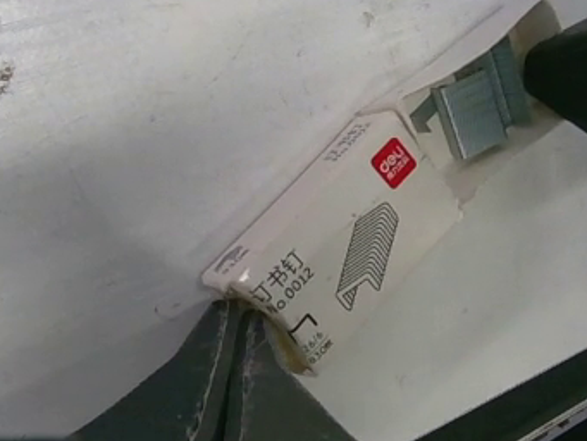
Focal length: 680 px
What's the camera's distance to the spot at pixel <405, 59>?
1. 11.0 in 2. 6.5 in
2
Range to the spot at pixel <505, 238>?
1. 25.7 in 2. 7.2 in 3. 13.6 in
2
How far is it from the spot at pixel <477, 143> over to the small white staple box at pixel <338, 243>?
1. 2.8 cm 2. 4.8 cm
2
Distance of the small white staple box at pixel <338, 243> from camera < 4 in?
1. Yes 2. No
2
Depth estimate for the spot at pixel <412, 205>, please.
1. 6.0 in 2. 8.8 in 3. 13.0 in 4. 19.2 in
1
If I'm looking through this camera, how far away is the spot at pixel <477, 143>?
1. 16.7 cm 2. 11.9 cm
1
